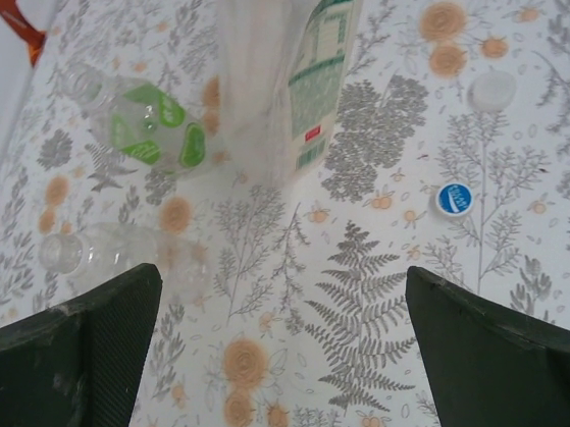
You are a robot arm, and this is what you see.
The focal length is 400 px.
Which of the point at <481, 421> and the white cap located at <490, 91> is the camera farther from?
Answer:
The white cap located at <490, 91>.
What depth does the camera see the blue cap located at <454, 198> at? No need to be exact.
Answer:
Approx. 32 cm.
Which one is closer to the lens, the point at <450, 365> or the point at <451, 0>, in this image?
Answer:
The point at <450, 365>.
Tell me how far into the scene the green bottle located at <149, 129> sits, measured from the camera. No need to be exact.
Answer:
Approx. 34 cm.
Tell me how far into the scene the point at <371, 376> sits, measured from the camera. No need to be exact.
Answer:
Approx. 33 cm.
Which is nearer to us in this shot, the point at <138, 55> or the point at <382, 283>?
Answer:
The point at <382, 283>.
